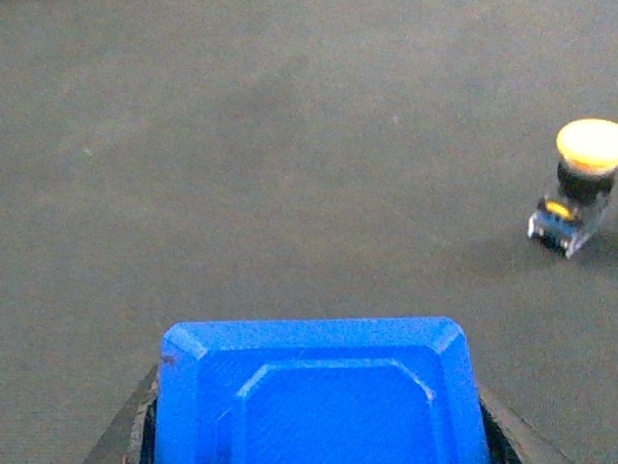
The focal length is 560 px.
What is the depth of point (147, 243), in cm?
42.5
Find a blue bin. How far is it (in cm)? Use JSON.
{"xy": [322, 452], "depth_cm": 7.2}
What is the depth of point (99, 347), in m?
0.36
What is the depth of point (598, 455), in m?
0.27
